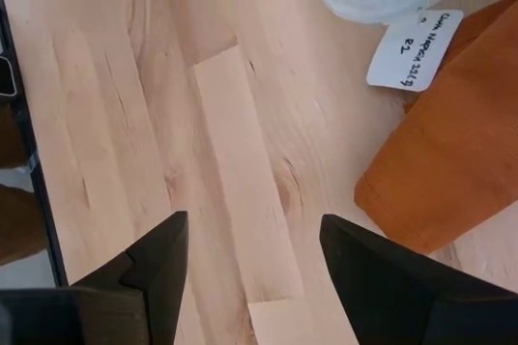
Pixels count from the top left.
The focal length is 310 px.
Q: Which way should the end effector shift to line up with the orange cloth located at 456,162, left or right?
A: The orange cloth located at 456,162? right.
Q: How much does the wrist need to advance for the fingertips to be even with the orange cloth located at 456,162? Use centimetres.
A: About 5.0 cm, forward only.
